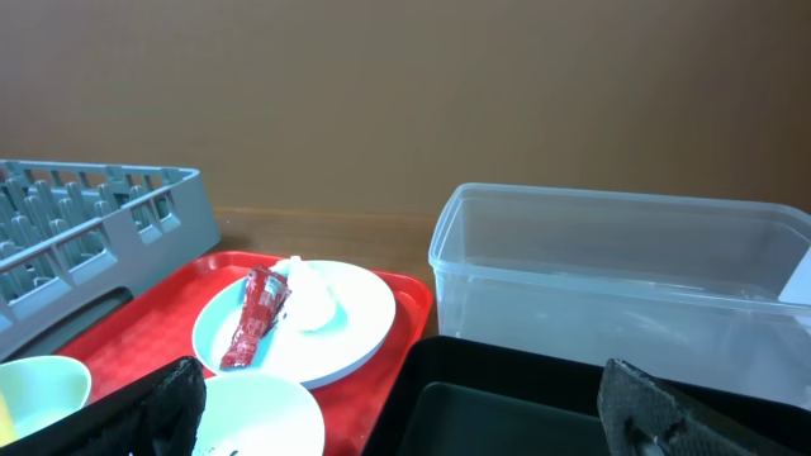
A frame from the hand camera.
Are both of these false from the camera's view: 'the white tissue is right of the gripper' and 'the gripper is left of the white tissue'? yes
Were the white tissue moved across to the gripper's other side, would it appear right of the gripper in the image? yes
